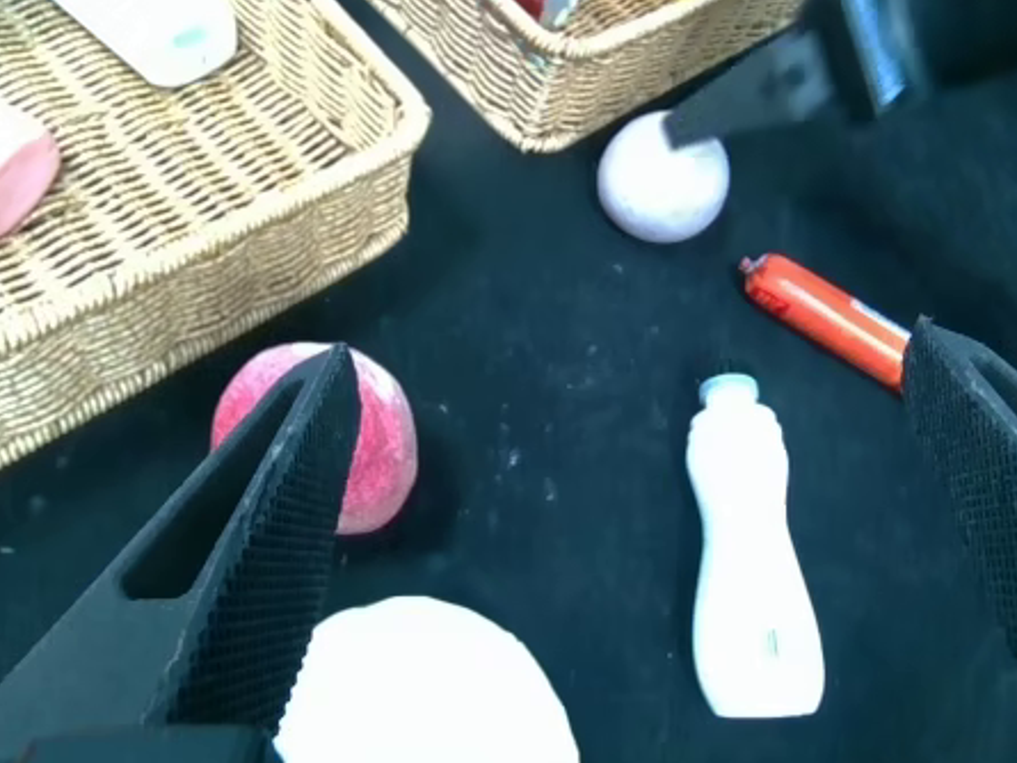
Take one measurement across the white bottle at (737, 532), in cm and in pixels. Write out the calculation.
Real size ~ 13.6 cm
Edge pixels: (712, 379), (768, 715)
Size in the image = sqrt((768 - 712)**2 + (715 - 379)**2) = 341 px
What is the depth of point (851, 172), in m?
0.460
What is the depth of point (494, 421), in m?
0.311
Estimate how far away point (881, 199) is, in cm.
45.5
